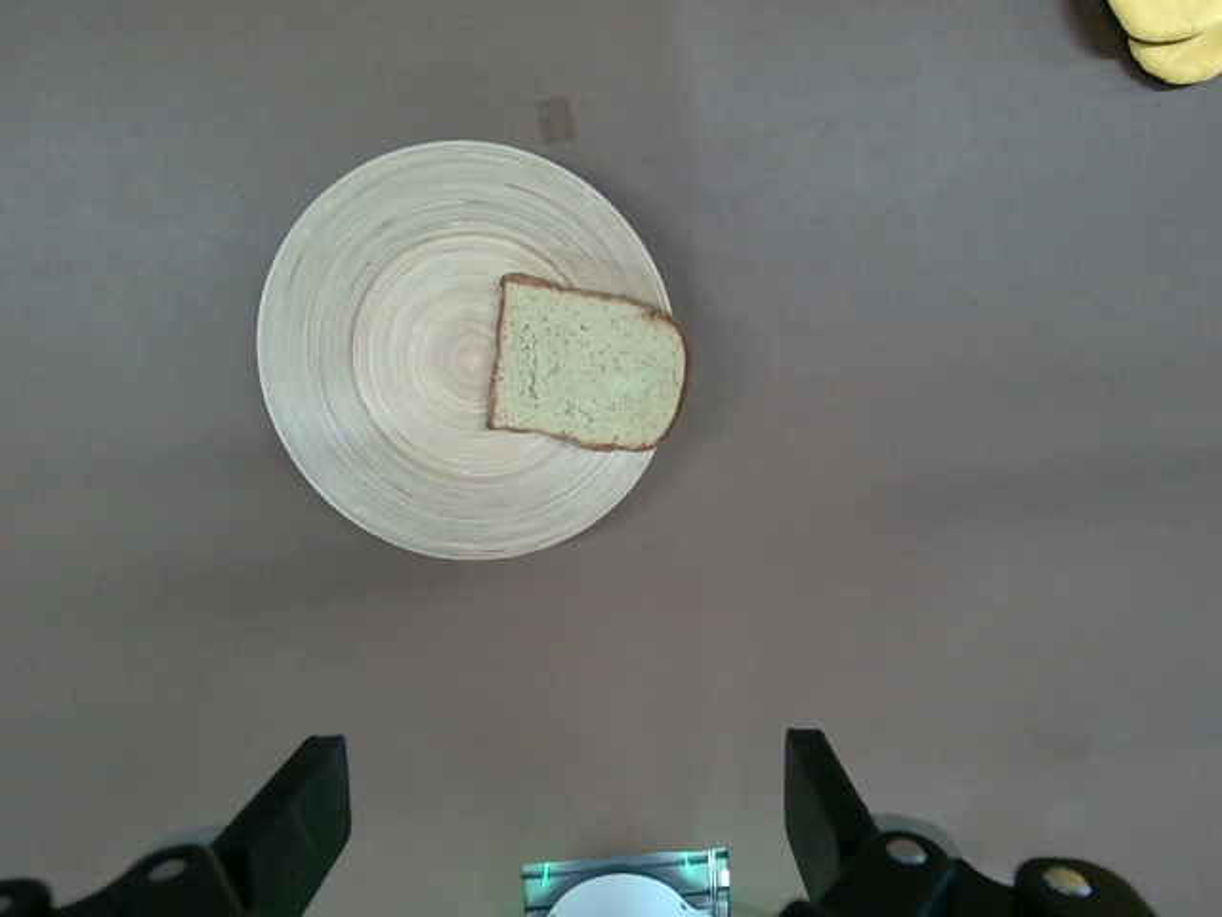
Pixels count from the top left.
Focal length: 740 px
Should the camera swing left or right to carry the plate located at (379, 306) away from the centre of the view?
Right
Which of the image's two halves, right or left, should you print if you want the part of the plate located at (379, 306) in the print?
Left
